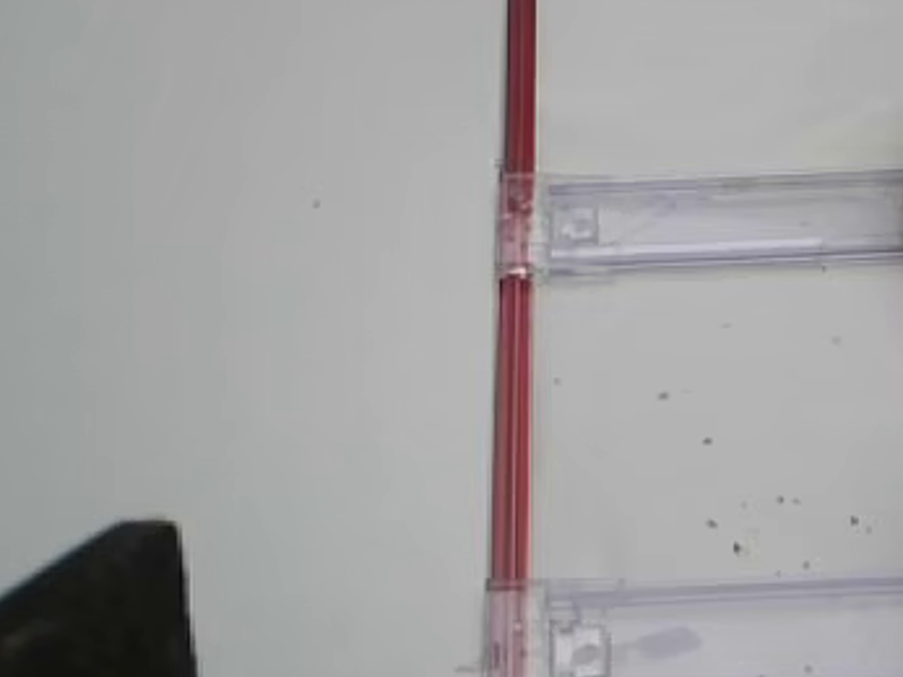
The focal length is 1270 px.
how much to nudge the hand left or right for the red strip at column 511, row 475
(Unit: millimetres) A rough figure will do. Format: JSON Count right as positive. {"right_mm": -35}
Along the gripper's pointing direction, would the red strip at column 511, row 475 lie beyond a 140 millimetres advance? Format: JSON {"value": true}
